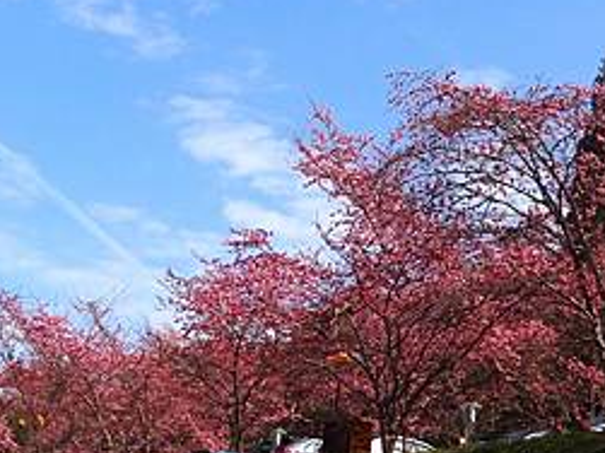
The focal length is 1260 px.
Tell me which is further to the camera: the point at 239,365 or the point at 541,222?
the point at 239,365

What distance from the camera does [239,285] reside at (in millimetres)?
22075

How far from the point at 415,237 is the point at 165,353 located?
9495mm

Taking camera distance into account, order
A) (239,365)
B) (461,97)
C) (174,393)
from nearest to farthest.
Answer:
(461,97)
(239,365)
(174,393)

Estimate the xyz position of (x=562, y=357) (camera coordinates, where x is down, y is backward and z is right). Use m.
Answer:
(2.34, -22.37, 4.63)

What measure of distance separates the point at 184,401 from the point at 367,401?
24.8 ft

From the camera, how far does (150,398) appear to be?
88.9ft

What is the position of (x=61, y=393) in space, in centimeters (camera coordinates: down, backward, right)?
(381, -2872, -548)

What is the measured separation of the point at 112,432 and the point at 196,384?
111 inches

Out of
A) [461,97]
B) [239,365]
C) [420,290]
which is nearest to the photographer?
[461,97]

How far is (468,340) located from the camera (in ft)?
64.2

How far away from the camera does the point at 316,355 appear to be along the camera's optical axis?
20999mm

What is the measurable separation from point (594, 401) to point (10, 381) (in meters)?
14.3

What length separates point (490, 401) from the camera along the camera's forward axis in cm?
2423

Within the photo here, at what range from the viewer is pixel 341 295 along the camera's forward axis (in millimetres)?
19792

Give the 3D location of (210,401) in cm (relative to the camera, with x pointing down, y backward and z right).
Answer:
(378, -2726, -198)

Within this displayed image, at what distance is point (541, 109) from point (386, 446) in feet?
17.6

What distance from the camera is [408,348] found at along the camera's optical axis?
65.7 ft

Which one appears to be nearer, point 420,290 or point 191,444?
point 420,290

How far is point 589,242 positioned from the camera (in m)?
16.0

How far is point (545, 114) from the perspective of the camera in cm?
1573

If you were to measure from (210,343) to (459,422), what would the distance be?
6396 millimetres

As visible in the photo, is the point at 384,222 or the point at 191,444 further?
the point at 191,444
